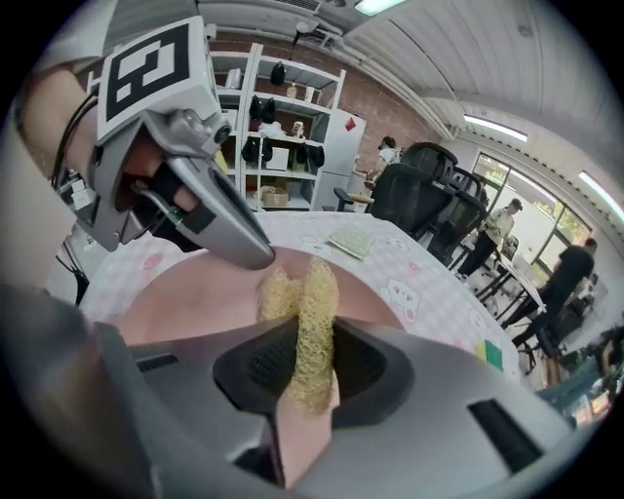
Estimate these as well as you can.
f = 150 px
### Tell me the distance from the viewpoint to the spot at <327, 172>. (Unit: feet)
6.3

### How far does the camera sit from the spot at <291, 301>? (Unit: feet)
0.4

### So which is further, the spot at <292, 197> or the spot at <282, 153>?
spot at <292, 197>

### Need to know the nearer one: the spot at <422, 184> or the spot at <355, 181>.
spot at <422, 184>

